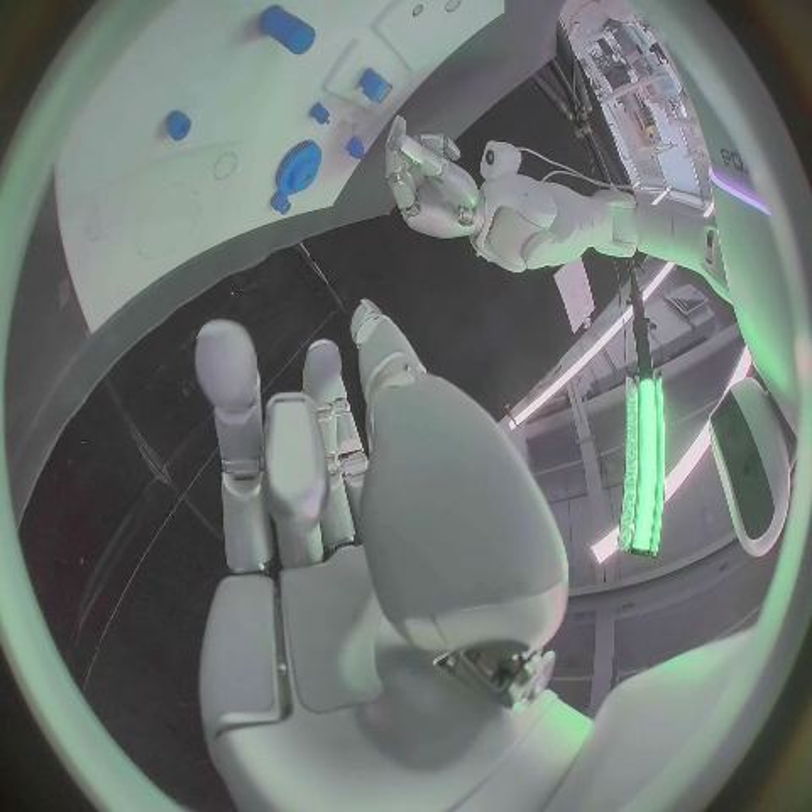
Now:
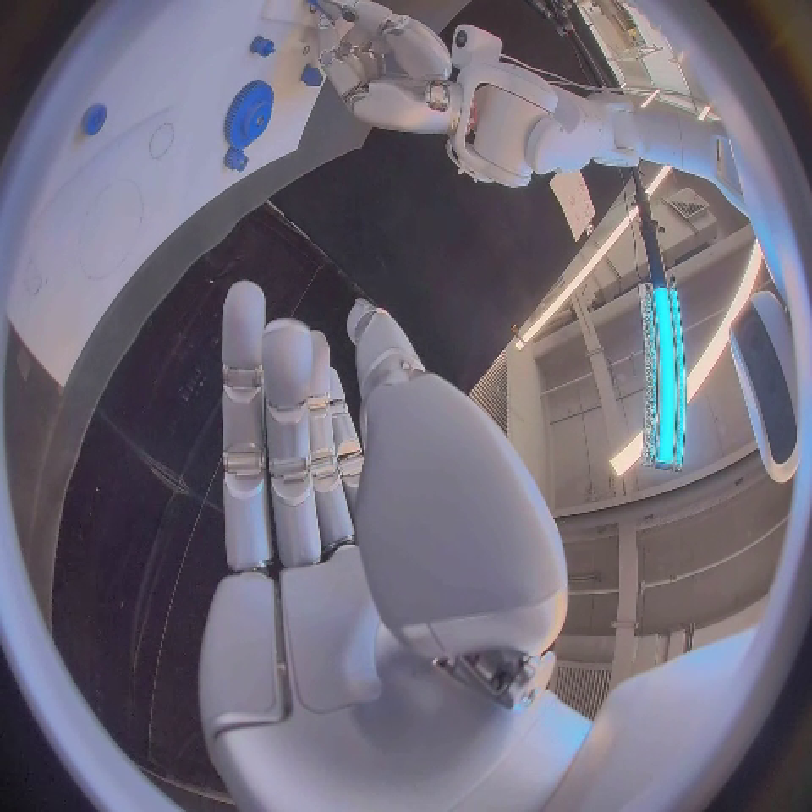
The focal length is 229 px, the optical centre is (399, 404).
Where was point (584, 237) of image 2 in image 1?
[582, 329]
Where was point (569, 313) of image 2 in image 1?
[563, 400]
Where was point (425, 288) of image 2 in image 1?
[427, 355]
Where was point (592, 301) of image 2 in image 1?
[587, 391]
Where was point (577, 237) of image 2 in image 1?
[575, 329]
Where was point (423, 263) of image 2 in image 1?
[428, 331]
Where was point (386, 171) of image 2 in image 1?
[407, 239]
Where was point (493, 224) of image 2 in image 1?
[497, 306]
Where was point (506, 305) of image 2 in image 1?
[501, 384]
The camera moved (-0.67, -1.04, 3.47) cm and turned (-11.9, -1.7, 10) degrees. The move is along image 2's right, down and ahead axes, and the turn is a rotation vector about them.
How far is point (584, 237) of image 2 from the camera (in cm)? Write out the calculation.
In image 1: (582, 329)
Lens distortion: too large to triangulate
Estimated depth ≈ 85.6 cm
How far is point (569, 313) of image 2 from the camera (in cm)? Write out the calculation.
In image 1: (563, 400)
Lens distortion: too large to triangulate
Estimated depth ≈ 261.6 cm
